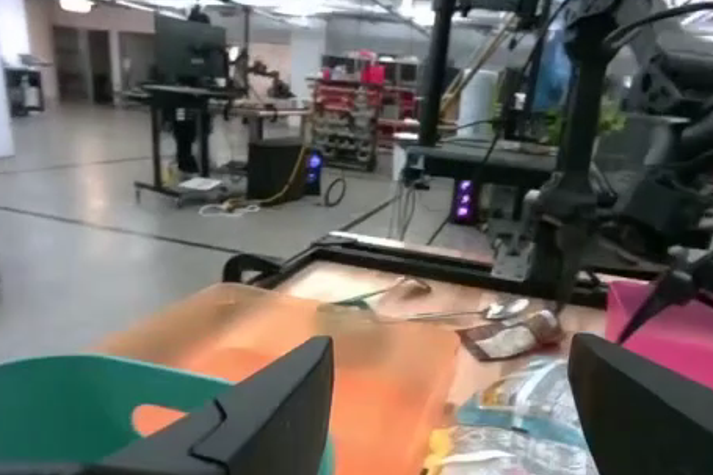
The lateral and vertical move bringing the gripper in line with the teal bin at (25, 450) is 8.0in left and 4.6in down.
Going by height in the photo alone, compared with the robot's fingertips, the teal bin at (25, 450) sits lower.
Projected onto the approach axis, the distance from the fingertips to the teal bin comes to 4.2in.
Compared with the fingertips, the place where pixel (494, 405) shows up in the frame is lower.
